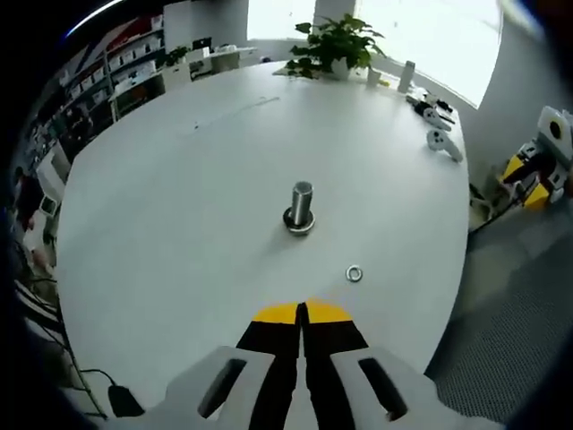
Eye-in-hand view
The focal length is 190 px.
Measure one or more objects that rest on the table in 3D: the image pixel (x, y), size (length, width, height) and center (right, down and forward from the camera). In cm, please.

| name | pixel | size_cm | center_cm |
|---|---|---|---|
| metal bolt | [303, 192] | [1.8, 1.7, 6.8] | [1.4, -0.4, 20.3] |

